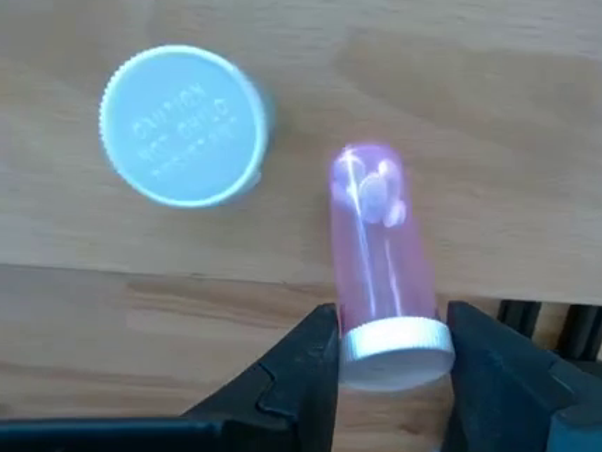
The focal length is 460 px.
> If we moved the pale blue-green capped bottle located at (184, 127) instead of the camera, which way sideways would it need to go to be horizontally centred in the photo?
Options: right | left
right
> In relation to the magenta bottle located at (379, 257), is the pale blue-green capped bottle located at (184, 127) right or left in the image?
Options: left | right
left
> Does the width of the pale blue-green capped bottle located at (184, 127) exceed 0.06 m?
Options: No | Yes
No
